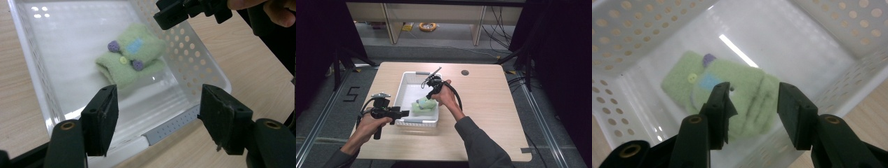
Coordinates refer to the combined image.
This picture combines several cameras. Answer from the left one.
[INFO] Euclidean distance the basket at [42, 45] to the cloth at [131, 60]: 13.2 centimeters
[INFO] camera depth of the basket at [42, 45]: 21.9 centimeters
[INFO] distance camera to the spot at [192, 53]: 23.7 centimeters
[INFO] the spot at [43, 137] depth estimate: 17.4 centimeters
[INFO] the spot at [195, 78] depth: 24.4 centimeters
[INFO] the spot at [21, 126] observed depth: 17.1 centimeters
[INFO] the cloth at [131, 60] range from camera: 21.5 centimeters
